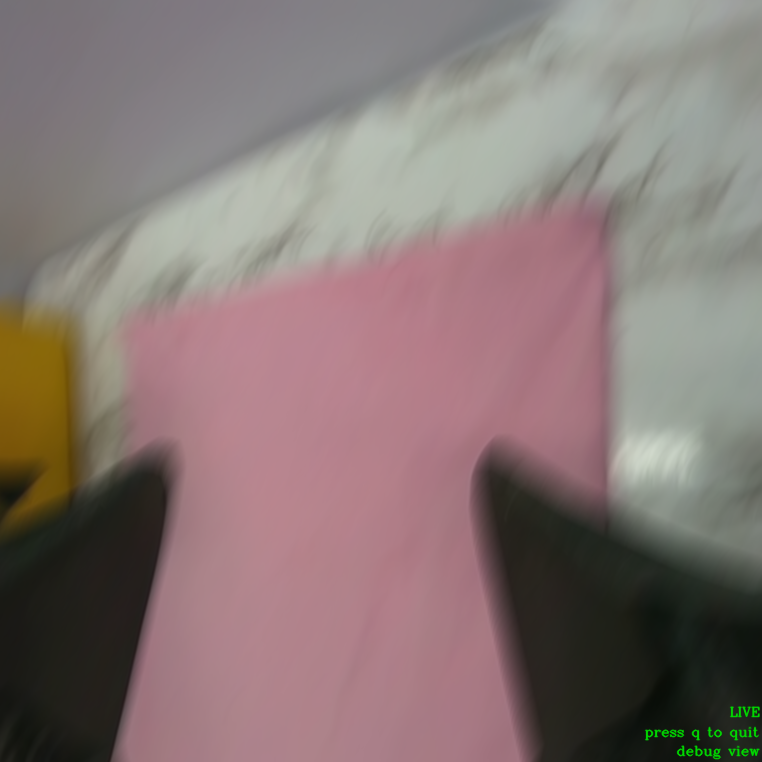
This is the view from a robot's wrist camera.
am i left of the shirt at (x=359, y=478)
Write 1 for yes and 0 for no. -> 1
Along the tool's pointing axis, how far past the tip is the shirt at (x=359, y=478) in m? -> Close to 0.121 m.
